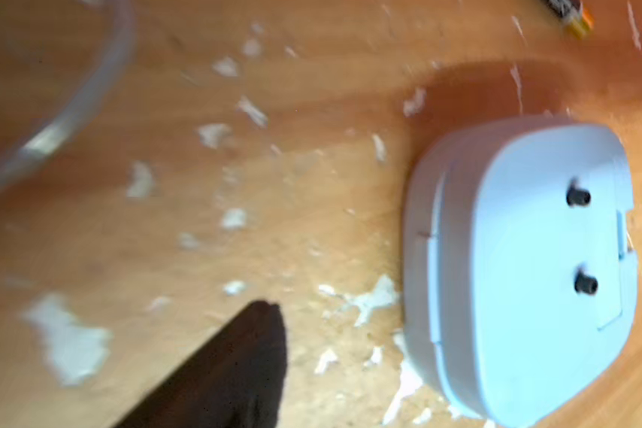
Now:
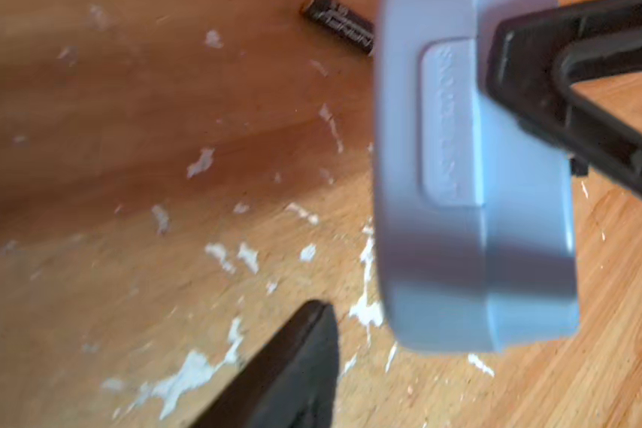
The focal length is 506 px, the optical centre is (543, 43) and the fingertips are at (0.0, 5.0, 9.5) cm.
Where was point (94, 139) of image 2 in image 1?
[342, 64]
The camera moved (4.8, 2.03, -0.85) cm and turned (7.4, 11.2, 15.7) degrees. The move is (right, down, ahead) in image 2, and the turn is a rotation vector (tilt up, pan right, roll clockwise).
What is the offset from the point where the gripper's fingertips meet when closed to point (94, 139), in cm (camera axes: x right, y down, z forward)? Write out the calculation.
Match in image 1: (342, 64)
Lens distortion: small
Without the rotation = (342, 64) rotated by (-7.4, -11.2, -15.7) degrees = (236, 211)
Parallax in x = 236 - 94 = 142 px
Pixels from centre = 236 - 543 = -307 px
Depth = (focal length × move right - pixels from centre × move ahead) / parallax = (506 × 4.8 - (-307) × (-0.85)) / 142 = (2428.8 - 260.95) / 142 = 2167.85 / 142 = 15.3 cm
Right of the camera ≈ -13.6 cm
Down from the camera ≈ 2.7 cm
Offset = (right, down, depth) - fingertips = (-13.6, 2.7, 15.3) - (0.0, 5.0, 9.5) = (-13.6, -2.3, 5.8) cm
Would the fingertips close on that exact spot? no
